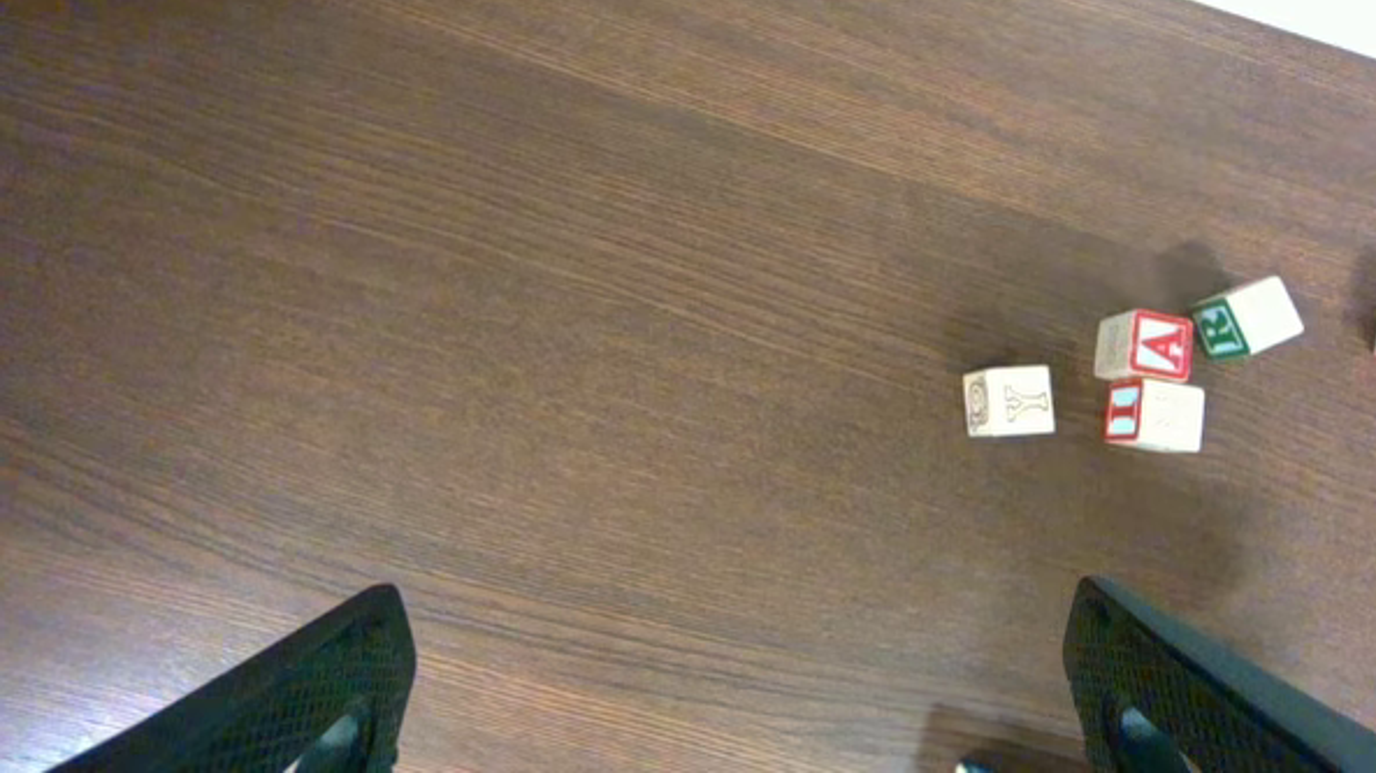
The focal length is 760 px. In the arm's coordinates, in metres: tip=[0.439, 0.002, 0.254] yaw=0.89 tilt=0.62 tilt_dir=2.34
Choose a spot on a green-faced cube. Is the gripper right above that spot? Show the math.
Green-faced cube: at (1244, 319)
Spot straight below the gripper: (694, 515)
Offset right in the picture ≈ 0.261 m
Offset up in the picture ≈ 0.094 m
Picture right, in the arm's axes = (cos(yaw), sin(yaw)) = (cos(0.89), sin(0.89)) = (0.629, 0.777)
Picture up, in the arm's axes = (-sin(yaw), cos(yaw)) = (-0.777, 0.629)
Move = offset right × picture right + offset up × picture up = 0.261 × (0.629, 0.777) + 0.094 × (-0.777, 0.629) = (0.091, 0.262) m
Goal = tip + move = (0.439, 0.002) + (0.091, 0.262) = (0.530, 0.264) m
Distance to move = √(0.091² + 0.262²) = 0.277 m
Lined up (within 0.02 m)? 0.277 ≥ 0.02, so no
